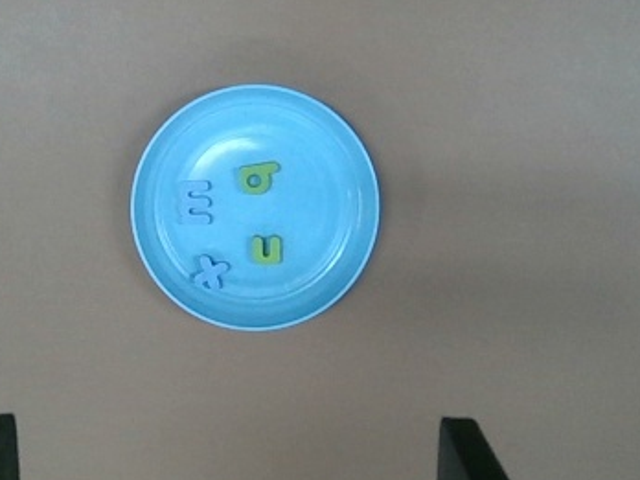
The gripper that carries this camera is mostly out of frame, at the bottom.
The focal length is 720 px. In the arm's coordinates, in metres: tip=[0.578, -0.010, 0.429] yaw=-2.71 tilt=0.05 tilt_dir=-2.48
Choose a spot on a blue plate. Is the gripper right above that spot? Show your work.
Blue plate: at (256, 199)
Going straight down, the gripper lands at: (238, 222)
Error right in the image ≈ 0.015 m
Error up in the image ≈ 0.019 m
Image right, in the arm's axes = (cos(yaw), sin(yaw)) = (cos(-2.71), sin(-2.71)) = (-0.908, -0.418)
Image up, in the arm's axes = (-sin(yaw), cos(yaw)) = (0.418, -0.908)
Move = error right · image right + error up · image up = 0.015 · (-0.908, -0.418) + 0.019 · (0.418, -0.908) = (-0.006, -0.024) m
Goal = tip + move = (0.578, -0.010) + (-0.006, -0.024) = (0.572, -0.034) m
Distance to move = √((-0.006)² + (-0.024)²) = 0.025 m
Lined up (within 0.02 m)? 0.025 ≥ 0.02, so no
